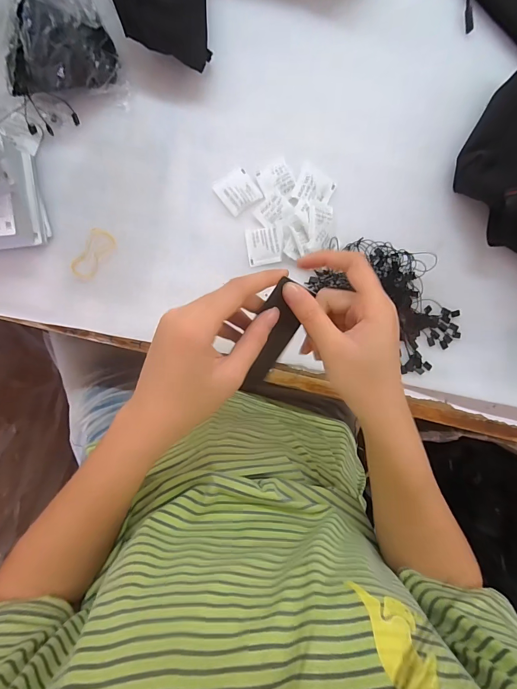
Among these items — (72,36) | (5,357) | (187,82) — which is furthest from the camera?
(5,357)

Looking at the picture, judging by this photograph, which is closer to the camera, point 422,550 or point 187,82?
point 422,550

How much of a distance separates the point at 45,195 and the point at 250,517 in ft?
1.230

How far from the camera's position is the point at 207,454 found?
327mm

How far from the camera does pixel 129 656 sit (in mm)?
183

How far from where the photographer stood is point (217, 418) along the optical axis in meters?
0.367

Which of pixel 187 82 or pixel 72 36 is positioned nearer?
pixel 72 36

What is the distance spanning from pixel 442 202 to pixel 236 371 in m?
0.337

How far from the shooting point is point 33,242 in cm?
34.6

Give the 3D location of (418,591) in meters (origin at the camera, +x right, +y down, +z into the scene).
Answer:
(0.127, 0.196, 0.274)

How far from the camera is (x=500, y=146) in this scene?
0.372 m

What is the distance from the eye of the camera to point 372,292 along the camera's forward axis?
239 millimetres

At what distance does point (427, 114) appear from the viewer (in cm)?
39.7

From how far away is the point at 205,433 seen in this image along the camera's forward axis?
1.144 ft

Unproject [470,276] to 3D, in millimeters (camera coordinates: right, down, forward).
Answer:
(250, -80, 408)

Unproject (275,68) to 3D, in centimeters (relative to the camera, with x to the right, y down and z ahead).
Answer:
(1.9, -30.1, 37.7)

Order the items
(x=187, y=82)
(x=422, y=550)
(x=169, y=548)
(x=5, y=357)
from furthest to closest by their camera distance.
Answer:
(x=5, y=357), (x=187, y=82), (x=422, y=550), (x=169, y=548)

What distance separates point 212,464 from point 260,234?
0.243 metres

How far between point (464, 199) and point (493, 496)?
29.95 inches

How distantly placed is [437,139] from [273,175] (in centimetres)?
19.7

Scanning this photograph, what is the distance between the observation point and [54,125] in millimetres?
352

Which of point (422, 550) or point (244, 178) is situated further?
point (244, 178)

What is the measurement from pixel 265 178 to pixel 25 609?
1.424 ft
